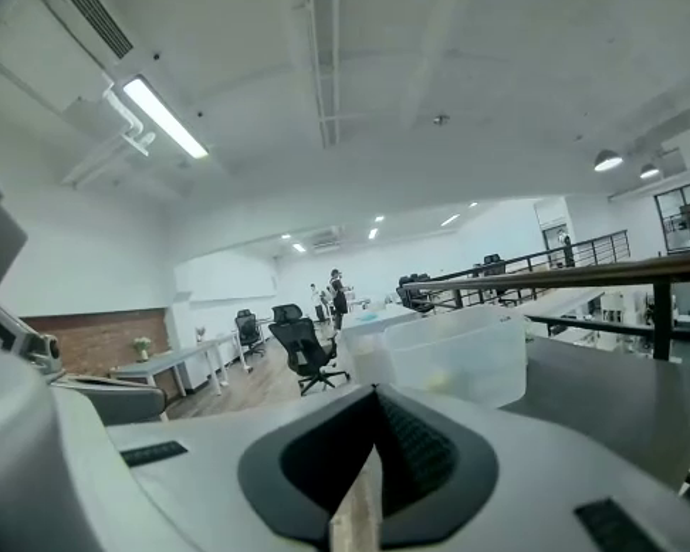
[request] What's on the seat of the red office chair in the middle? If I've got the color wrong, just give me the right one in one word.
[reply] Black
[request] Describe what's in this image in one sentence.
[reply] A wide-angle wrist view past a dark gripper shows a translucent plastic bin, black rolling chairs, desks and a few people in a bright white room with a railing on the right.
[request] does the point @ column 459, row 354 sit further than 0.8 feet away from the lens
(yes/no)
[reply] yes
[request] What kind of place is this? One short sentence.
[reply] It's a bright, open office-like space with a wood-look floor.
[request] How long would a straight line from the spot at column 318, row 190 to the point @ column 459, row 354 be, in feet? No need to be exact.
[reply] 9 feet
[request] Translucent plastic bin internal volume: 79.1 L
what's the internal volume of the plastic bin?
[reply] 79.1 L
